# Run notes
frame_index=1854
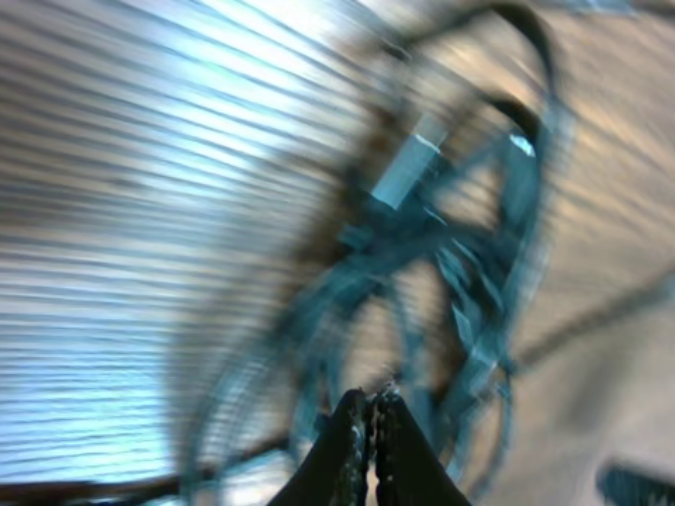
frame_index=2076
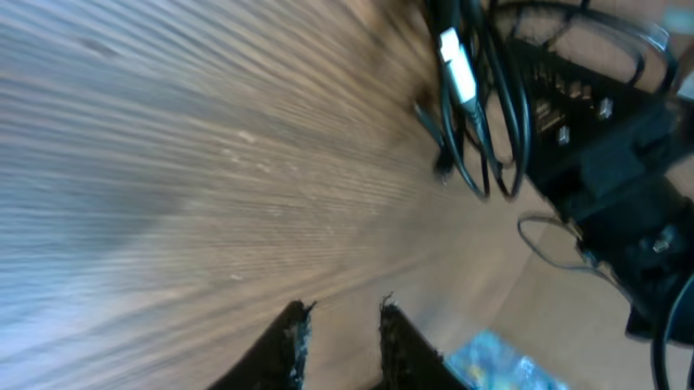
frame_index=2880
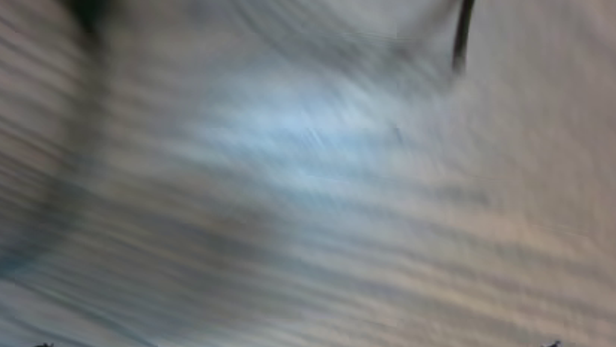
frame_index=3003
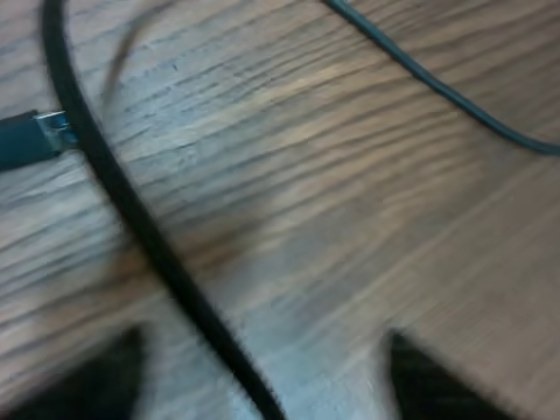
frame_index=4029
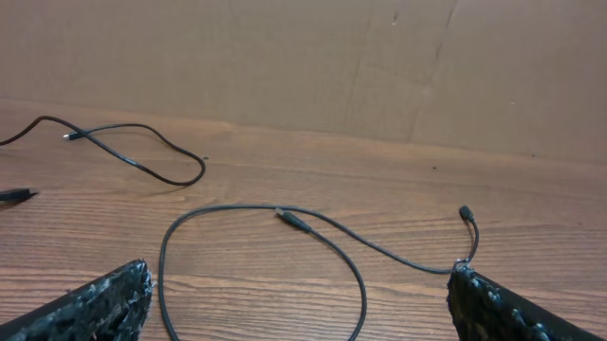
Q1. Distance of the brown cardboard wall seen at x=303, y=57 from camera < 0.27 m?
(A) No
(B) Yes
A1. A

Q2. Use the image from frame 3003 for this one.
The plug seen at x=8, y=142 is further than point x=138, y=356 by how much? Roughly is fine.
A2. 0.04 m.

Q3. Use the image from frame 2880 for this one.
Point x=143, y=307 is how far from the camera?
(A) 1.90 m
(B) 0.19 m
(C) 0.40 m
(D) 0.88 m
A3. B

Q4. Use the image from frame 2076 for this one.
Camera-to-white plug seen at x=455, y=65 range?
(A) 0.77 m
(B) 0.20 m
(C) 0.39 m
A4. B

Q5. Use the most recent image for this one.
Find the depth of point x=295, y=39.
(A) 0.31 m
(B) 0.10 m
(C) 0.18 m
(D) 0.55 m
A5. D

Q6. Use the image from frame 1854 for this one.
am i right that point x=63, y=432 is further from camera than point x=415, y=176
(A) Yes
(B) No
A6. B

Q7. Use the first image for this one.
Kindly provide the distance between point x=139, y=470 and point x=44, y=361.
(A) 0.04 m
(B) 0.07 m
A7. A

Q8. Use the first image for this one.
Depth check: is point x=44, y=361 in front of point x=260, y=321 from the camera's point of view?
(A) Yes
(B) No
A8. A

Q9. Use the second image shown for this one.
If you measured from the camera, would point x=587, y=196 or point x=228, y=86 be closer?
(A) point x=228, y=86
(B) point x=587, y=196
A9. A

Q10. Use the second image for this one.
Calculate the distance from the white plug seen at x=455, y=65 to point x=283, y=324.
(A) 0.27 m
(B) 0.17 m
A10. B

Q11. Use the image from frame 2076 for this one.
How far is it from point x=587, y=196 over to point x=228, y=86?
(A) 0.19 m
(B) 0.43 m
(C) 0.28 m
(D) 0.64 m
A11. A

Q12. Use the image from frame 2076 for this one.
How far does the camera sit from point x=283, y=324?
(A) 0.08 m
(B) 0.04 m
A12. A

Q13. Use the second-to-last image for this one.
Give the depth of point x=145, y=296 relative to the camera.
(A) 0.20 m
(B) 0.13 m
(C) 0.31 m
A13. B

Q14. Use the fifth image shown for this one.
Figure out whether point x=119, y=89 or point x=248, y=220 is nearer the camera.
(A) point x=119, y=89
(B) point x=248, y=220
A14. B

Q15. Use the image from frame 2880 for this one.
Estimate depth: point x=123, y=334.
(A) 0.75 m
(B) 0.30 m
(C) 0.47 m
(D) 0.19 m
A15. D

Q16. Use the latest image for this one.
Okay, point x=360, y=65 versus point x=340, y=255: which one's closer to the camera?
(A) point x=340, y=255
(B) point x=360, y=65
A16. A

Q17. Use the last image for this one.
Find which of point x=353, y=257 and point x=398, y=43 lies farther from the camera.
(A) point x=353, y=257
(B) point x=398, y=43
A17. B

